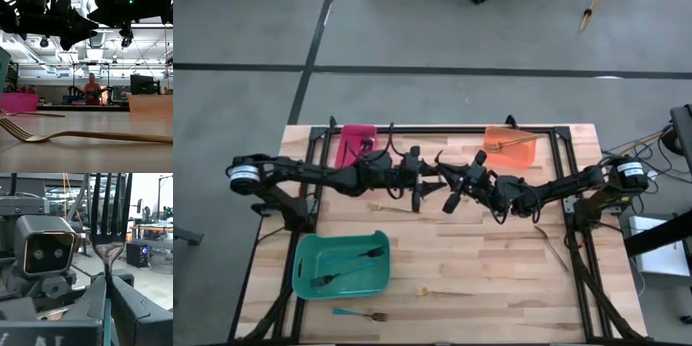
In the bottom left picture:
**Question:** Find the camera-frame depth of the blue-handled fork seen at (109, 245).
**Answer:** The blue-handled fork seen at (109, 245) sits about 10.6 centimeters away.

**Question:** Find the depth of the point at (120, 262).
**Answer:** The point at (120, 262) sits about 394.3 centimeters away.

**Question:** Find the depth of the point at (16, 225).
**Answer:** The point at (16, 225) sits about 16.0 centimeters away.

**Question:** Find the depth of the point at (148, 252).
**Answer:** The point at (148, 252) sits about 352.6 centimeters away.

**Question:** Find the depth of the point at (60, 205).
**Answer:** The point at (60, 205) sits about 485.8 centimeters away.

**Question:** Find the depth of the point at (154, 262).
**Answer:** The point at (154, 262) sits about 374.7 centimeters away.

